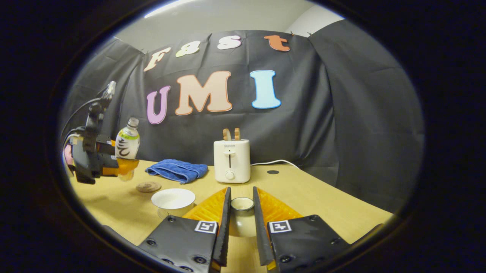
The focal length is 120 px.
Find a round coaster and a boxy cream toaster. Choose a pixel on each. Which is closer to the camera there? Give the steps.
Round coaster: at (147, 187), depth ≈ 28.0 cm
Boxy cream toaster: at (232, 150), depth ≈ 39.9 cm
Comparison: 28.0 < 39.9
Closer to the camera: round coaster
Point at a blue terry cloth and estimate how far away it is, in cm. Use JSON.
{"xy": [179, 171], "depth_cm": 41.8}
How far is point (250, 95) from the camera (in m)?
0.680
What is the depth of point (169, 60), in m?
0.690
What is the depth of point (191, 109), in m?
0.685
